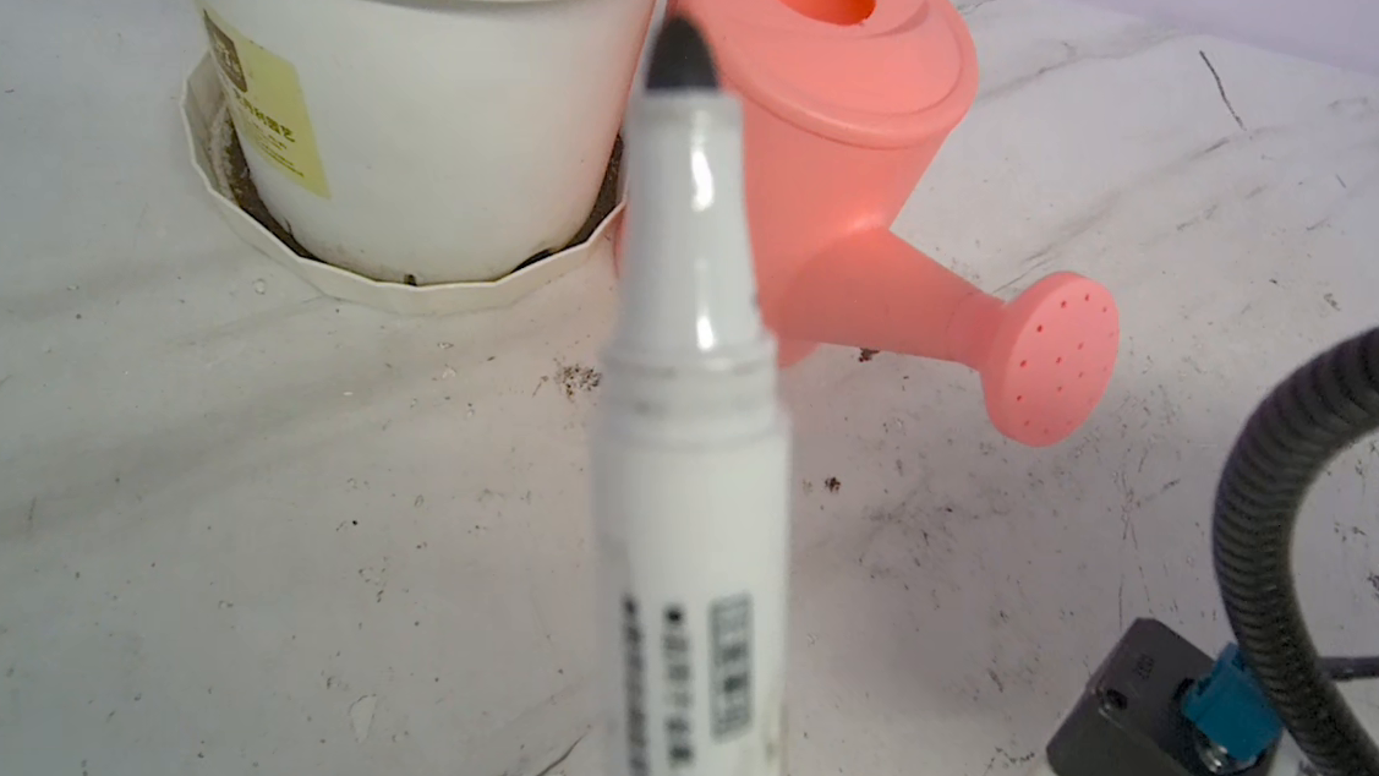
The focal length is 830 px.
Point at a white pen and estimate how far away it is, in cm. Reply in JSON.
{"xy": [691, 454], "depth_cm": 5.0}
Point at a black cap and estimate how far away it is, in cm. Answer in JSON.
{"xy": [683, 56], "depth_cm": 5.0}
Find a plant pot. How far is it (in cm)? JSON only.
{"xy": [430, 61], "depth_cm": 20.9}
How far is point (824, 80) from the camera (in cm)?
23.4
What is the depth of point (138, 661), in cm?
22.1
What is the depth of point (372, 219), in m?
0.265
